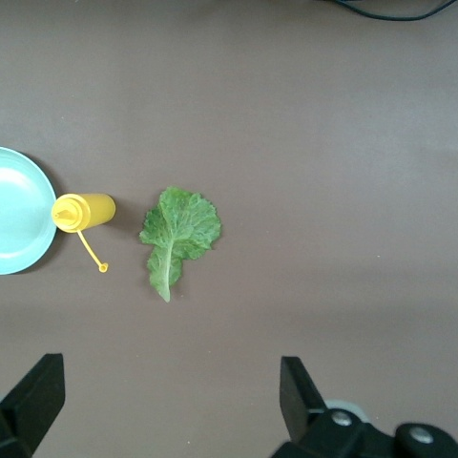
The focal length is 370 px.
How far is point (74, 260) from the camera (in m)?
0.597
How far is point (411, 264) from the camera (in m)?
0.589
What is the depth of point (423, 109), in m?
0.560
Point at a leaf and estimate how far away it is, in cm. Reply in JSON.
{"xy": [183, 224], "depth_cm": 57.2}
